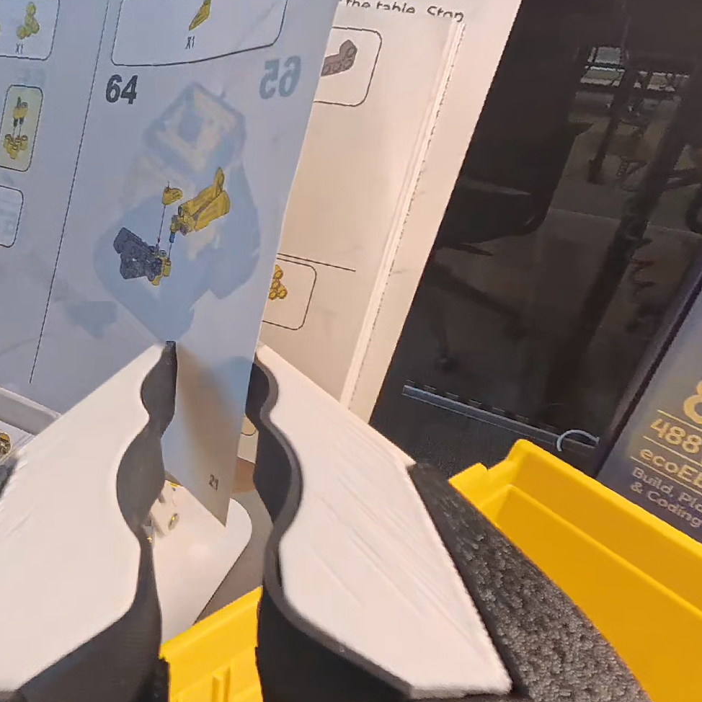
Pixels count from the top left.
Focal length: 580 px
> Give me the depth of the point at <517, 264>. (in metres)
2.642 m
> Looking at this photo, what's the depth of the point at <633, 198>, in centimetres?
168.8 cm
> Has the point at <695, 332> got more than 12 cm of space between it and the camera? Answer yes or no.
Yes
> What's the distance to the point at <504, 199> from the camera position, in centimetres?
195.5 cm
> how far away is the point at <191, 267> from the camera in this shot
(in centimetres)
14.3 cm
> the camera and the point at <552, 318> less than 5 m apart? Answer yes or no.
Yes
